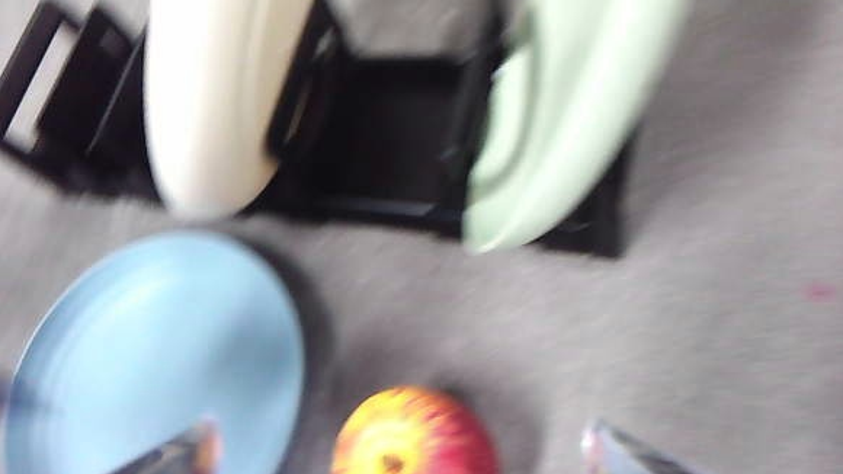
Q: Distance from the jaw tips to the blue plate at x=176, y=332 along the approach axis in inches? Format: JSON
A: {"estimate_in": 10.1}
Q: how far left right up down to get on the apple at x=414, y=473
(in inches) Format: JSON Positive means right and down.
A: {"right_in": 0.2, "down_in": 3.3}
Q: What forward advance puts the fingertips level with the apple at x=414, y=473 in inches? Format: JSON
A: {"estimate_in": 4.3}
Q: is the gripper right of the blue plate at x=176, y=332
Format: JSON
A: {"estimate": true}
